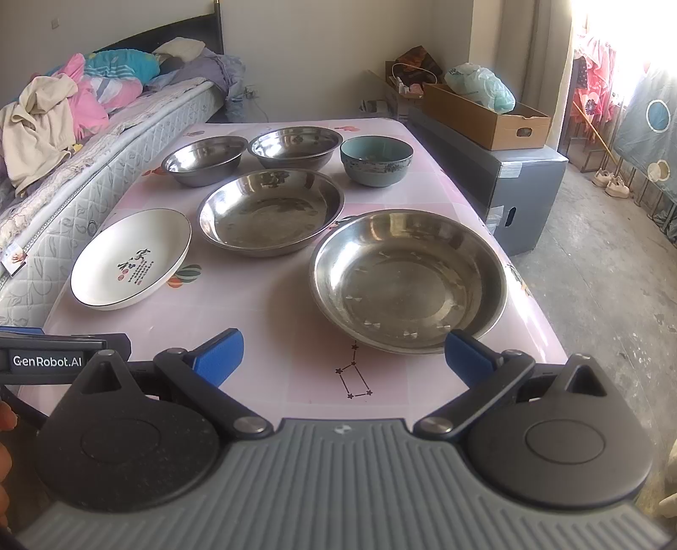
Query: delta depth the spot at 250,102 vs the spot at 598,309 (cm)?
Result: approximately 101.1 cm
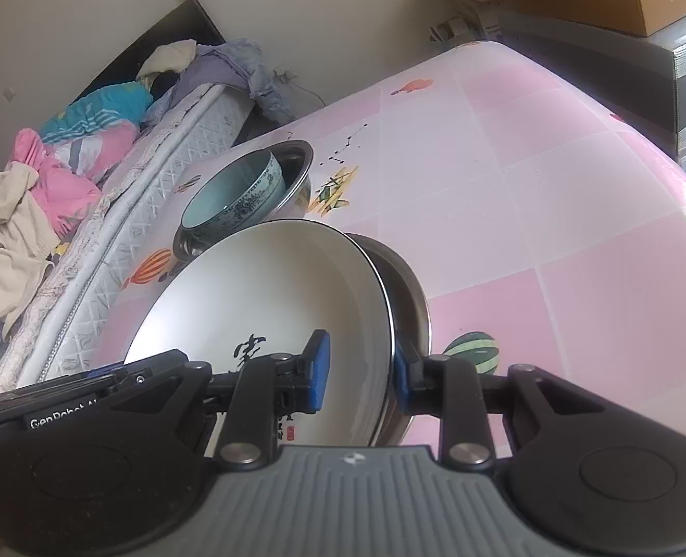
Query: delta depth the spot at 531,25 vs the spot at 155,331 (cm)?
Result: approximately 46.4 cm
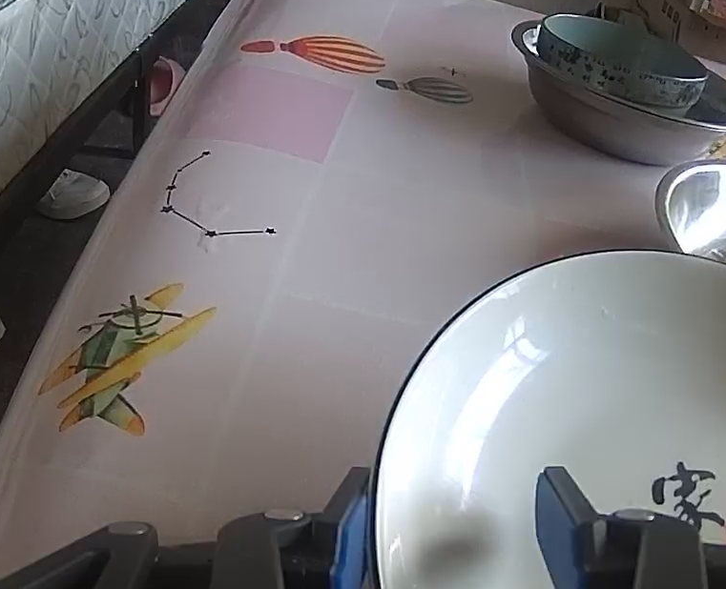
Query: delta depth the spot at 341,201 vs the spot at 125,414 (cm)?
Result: approximately 11.3 cm
